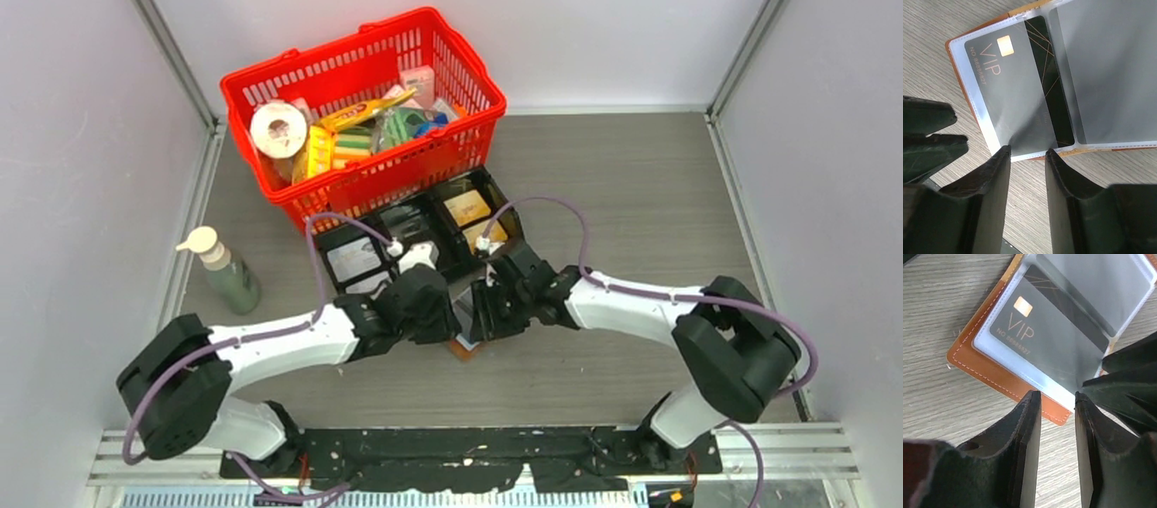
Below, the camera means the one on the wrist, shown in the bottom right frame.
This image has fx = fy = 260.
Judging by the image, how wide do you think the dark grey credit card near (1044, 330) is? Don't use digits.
fifty-one millimetres
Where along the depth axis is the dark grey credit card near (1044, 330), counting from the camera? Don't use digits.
one hundred sixty-nine millimetres
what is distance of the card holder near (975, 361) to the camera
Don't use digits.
one hundred sixty-two millimetres
